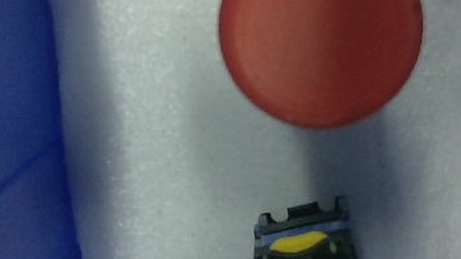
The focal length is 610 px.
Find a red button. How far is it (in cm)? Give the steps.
Pixel: (321, 19)
Endpoints: (219, 25), (422, 25)
Span in the image = 422 - 219 = 203 px
Real span: about 3.7 cm
Depth = focal length * real span / span in the image = 610 * 3.7 / 203 = 11.1 cm
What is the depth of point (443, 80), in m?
0.193
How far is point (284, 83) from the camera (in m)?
0.114
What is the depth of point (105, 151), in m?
0.199
